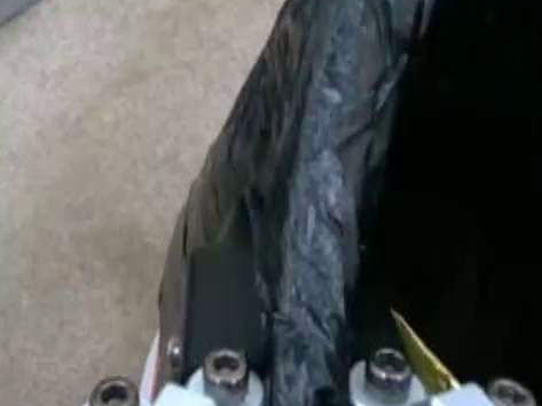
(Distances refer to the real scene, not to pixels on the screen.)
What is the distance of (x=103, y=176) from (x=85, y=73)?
9.6 centimetres

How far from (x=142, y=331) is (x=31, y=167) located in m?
0.153

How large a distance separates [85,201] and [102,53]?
136mm

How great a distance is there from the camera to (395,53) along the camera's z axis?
115mm

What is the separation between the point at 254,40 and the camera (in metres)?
0.606

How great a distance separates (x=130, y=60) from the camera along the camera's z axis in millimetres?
554

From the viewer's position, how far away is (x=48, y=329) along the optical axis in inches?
16.32

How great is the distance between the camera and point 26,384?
0.393 meters

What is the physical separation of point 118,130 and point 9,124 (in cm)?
9.7

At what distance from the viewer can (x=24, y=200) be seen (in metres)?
0.458

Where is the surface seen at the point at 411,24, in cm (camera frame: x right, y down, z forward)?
(2.8, -2.7, 11.7)

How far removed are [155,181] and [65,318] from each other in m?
0.125

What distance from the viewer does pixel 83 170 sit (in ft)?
1.592

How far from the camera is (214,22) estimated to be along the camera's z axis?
1.978ft

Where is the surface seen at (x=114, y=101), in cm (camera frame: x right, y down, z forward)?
(-15.0, -7.3, 52.6)

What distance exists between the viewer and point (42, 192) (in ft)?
1.526

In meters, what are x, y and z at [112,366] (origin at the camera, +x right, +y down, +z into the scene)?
(-0.121, 0.094, 0.414)
